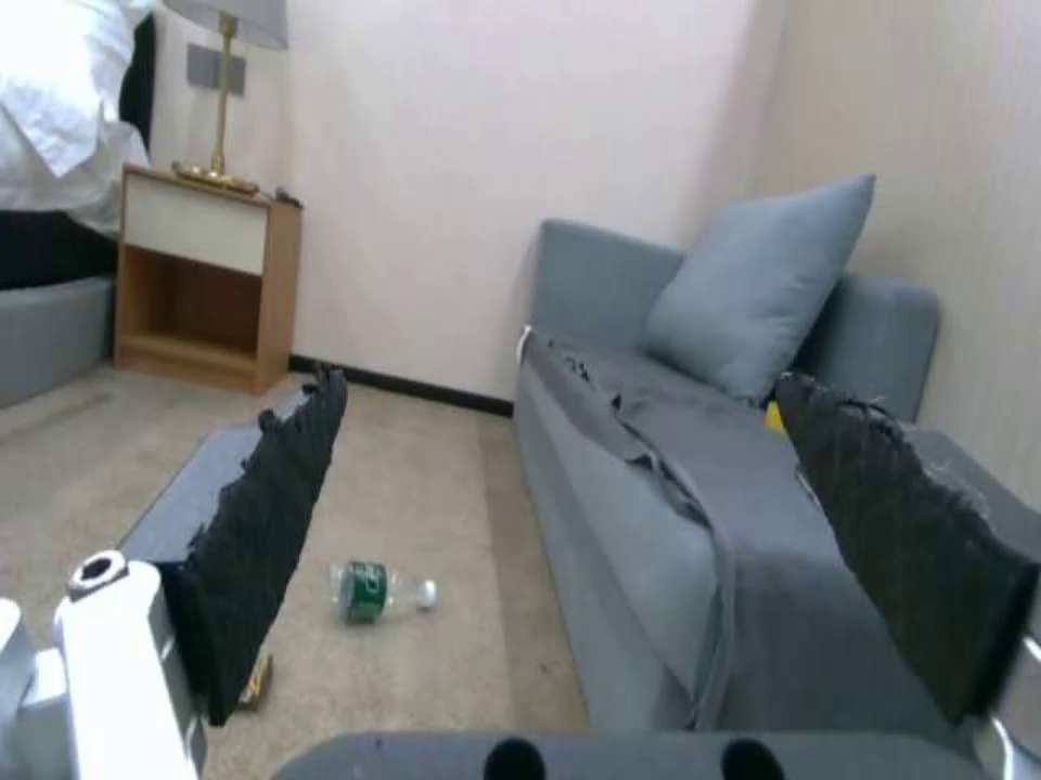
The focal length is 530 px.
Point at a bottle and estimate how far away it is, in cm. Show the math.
Location: (370, 592)
Edges: (332, 592), (436, 592)
Size in pixels = 436 - 332 = 104 px
Physical size ≈ 16.4 cm
Depth = focal length · physical size / size in pixels = 530 · 16.4 / 104 = 83.6 cm
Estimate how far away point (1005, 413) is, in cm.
99.7
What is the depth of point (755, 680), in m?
0.471
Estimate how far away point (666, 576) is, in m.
0.532
